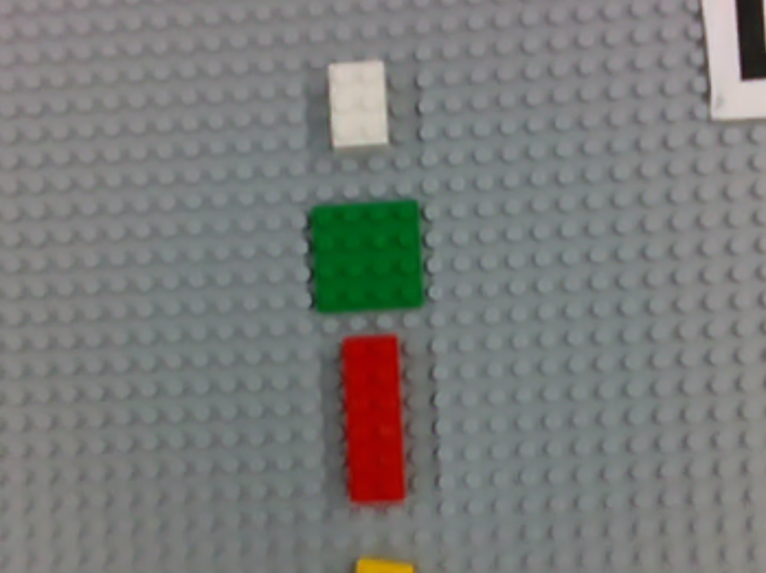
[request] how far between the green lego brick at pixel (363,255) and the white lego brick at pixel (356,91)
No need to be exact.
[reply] Roughly 2 inches
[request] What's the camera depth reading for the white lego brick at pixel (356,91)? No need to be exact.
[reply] Roughly 11 inches
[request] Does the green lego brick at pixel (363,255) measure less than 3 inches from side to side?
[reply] Yes
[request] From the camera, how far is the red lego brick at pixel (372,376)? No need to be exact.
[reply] Roughly 11 inches
